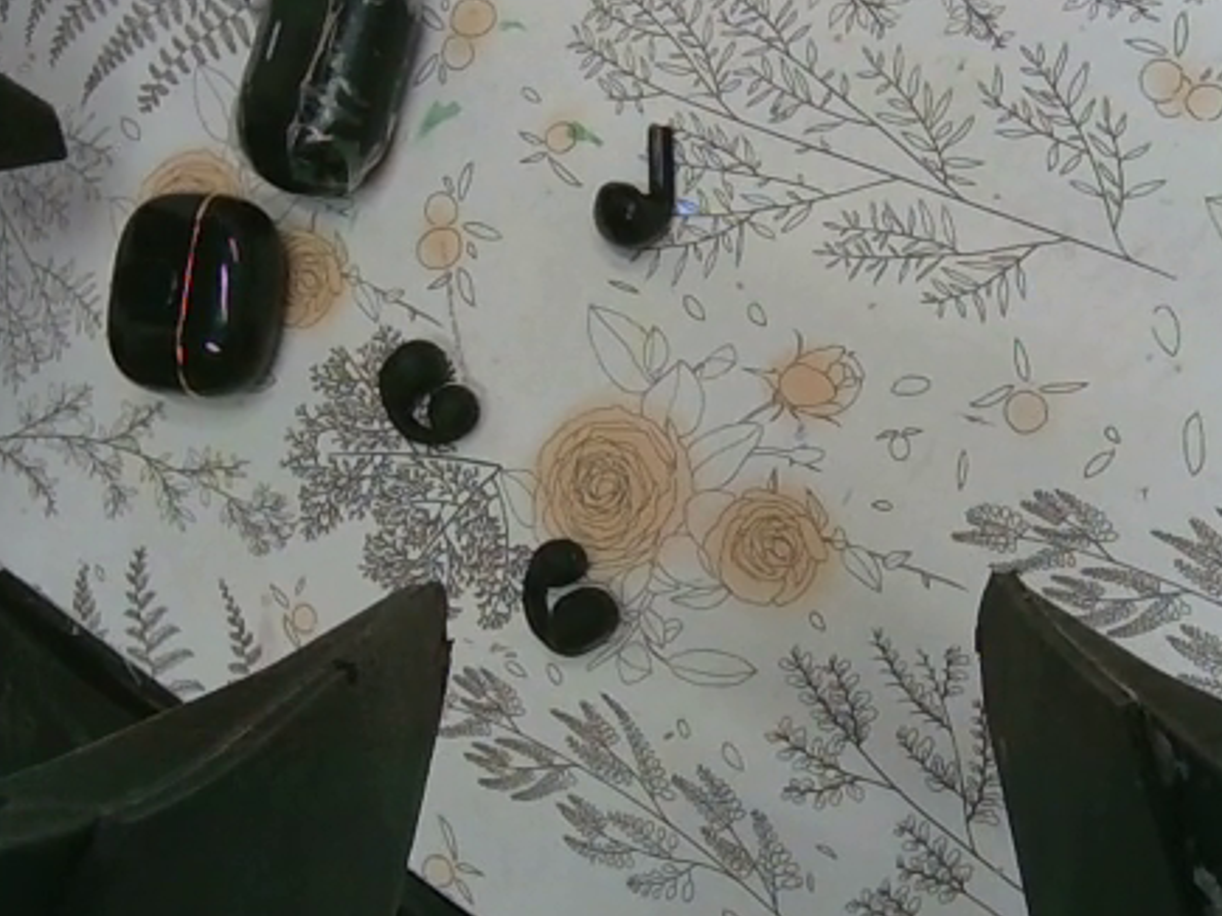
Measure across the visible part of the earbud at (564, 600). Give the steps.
Actual span ≈ 2.7 cm
Endpoints: (535, 553), (594, 648)
Span in the image = √((594 - 535)² + (648 - 553)²) = 112 px
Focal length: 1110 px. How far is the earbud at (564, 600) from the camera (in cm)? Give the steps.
Depth = focal length · actual span / span in the image = 1110 · 2.7 / 112 = 26.8 cm
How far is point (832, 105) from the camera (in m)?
0.257
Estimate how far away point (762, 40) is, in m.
0.263
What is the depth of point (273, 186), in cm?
28.2
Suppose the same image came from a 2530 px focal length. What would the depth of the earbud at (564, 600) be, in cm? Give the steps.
Depth = focal length · actual span / span in the image = 2530 · 2.7 / 112 = 61.0 cm
